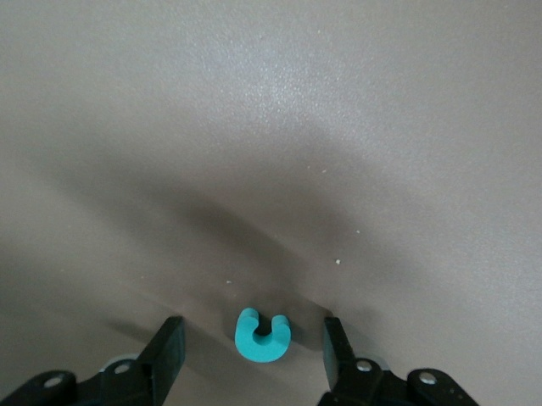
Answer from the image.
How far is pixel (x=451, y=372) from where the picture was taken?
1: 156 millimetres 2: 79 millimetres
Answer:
1: 156 millimetres
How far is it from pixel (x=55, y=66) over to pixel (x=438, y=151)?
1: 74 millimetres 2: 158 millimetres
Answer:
2: 158 millimetres
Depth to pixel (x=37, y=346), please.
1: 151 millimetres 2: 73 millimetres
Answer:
1: 151 millimetres
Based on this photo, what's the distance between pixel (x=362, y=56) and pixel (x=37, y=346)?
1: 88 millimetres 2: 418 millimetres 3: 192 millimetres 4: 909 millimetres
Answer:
3: 192 millimetres
